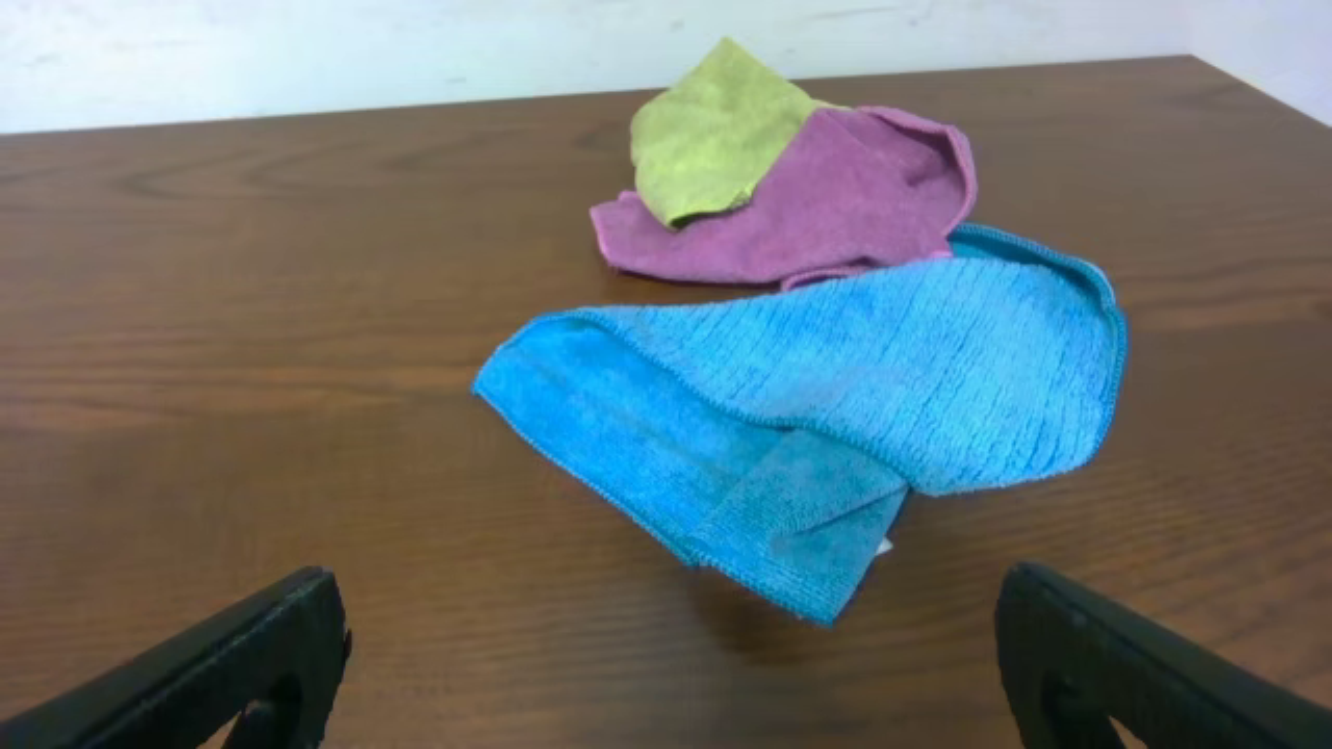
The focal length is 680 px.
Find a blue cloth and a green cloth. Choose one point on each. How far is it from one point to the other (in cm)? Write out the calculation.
Blue cloth: pixel (752, 417), depth ≈ 28.9 cm
Green cloth: pixel (714, 127), depth ≈ 43.2 cm
Gap across the image ≈ 17.6 cm
Depth gap = 43.2 − 28.9 = 14.3 cm
Straight-line distance = √(gap across the image² + depth gap²) = √(17.6² + 14.3²) = 22.7 cm
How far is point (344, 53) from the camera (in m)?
0.552
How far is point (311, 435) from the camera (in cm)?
30.4
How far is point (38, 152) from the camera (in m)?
0.518
